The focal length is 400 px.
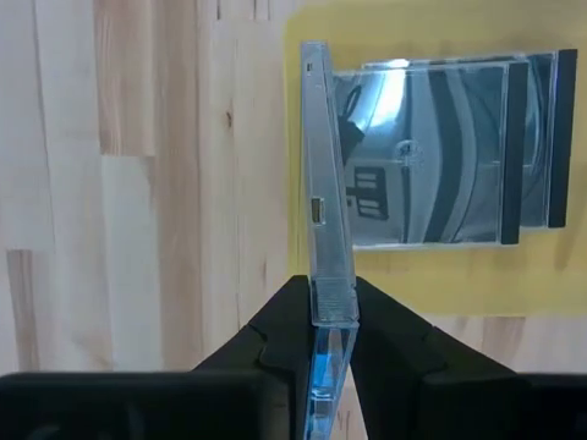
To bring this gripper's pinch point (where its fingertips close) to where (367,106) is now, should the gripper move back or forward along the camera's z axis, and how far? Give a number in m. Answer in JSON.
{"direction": "forward", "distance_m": 0.175}

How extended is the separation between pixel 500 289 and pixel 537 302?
0.03 metres

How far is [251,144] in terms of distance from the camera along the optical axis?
30.1 centimetres

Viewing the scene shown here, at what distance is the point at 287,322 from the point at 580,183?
30.6 centimetres

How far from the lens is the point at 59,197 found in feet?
1.03

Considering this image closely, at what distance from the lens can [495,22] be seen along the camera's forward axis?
278mm

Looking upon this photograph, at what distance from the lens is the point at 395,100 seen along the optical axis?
28.3 centimetres

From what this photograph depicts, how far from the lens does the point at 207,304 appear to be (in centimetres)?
32.4

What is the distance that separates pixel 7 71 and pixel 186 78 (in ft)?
0.46

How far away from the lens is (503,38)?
27.9cm

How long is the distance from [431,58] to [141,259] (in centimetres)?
26.8

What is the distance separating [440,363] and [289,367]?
0.077ft

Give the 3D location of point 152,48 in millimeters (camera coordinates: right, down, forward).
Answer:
(-105, -127, 293)

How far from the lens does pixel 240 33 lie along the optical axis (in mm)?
288

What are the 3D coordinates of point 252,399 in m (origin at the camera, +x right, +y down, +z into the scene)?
(-0.004, 0.016, 0.035)

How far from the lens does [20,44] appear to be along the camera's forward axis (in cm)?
29.7

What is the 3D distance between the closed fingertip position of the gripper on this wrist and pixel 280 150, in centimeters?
20.5

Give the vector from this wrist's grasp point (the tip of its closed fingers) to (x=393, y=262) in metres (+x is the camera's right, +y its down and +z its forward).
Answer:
(0.068, 0.013, 0.201)

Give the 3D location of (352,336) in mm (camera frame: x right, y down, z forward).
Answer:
(13, 25, 85)

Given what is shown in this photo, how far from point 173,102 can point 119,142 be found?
2.09 inches

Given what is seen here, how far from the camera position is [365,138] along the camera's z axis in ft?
0.94

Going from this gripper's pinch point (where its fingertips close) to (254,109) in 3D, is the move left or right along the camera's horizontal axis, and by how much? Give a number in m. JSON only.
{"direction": "left", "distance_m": 0.038}
